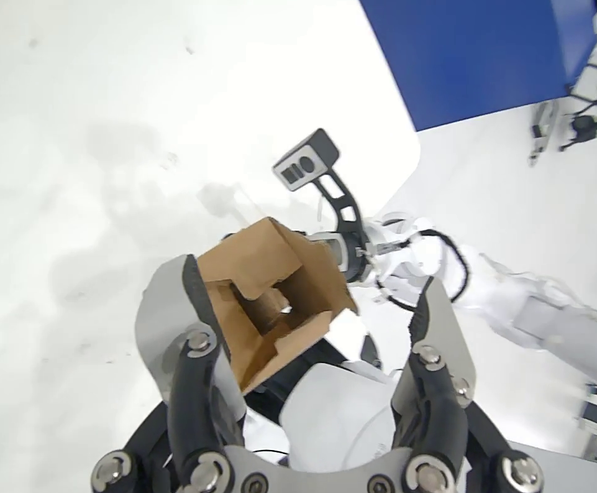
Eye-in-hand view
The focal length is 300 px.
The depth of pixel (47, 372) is 320 millimeters.
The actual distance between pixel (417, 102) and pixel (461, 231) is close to 1177 millimeters.
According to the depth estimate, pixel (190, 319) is 85 millimeters from the camera.
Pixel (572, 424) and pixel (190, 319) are 6558 millimeters apart.
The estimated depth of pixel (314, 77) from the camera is 478 millimeters.
